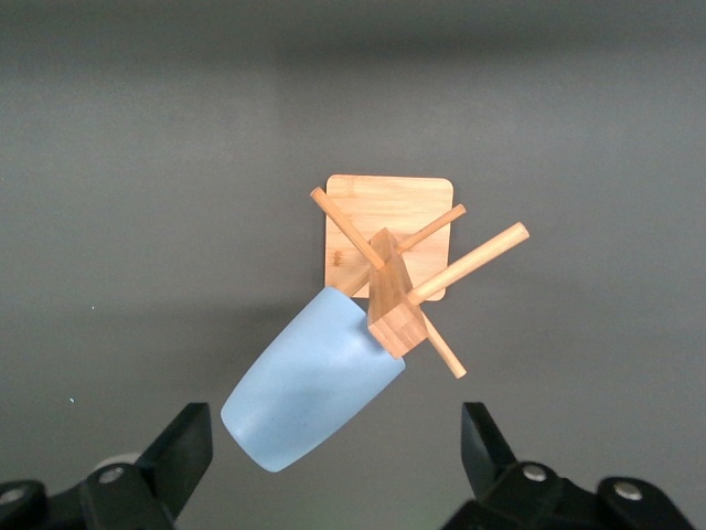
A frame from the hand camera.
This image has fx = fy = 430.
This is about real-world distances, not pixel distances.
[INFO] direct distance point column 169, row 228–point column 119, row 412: 11.6 inches
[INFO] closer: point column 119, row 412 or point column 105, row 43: point column 105, row 43
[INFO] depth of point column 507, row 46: 20.7 inches
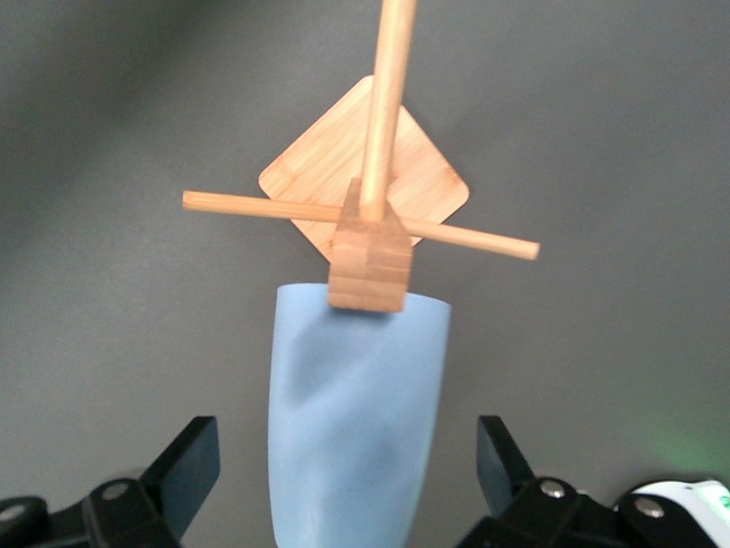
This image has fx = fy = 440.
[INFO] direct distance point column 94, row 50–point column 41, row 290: 10.5 inches
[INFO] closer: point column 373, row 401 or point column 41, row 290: point column 373, row 401
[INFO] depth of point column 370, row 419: 6.4 inches
